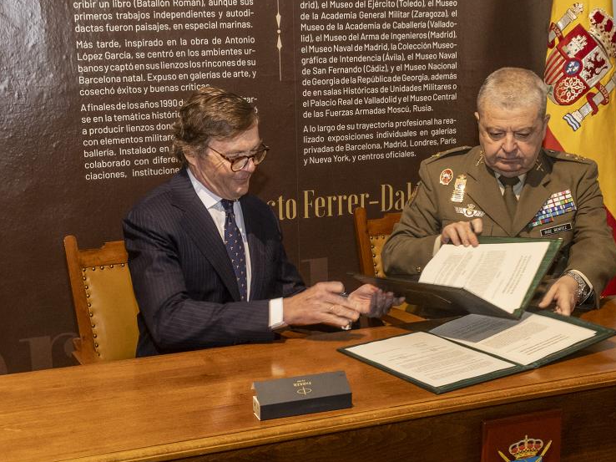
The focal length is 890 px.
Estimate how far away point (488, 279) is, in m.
2.229
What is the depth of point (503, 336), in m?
2.227
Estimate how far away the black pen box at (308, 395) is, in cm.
182.7
